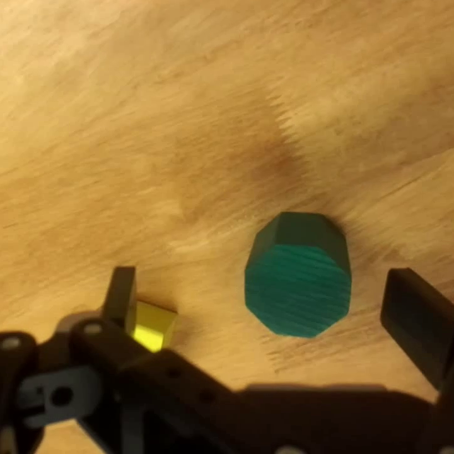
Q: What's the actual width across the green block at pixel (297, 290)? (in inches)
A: approx. 1.4 inches
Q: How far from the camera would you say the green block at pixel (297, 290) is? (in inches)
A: approx. 6.5 inches
